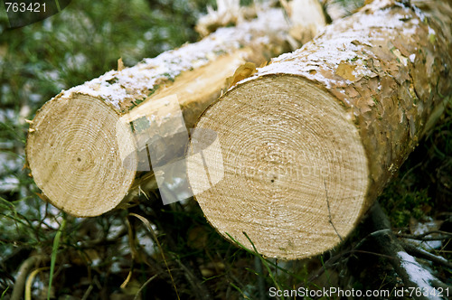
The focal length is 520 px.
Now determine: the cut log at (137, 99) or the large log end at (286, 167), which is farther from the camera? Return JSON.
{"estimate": "cut log"}
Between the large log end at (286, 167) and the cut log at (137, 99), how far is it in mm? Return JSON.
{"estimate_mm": 272}
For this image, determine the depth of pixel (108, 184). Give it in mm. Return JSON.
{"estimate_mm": 770}
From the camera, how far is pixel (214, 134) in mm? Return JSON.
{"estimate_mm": 715}
